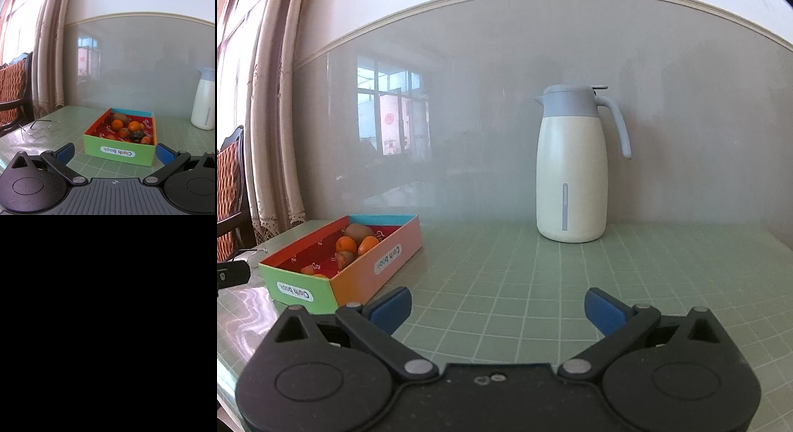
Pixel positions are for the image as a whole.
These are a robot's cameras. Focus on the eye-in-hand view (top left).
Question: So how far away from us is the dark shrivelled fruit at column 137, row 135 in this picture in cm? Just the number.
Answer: 34.0

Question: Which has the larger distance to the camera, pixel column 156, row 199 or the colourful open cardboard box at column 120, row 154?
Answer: colourful open cardboard box at column 120, row 154

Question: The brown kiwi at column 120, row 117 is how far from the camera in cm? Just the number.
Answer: 44.0

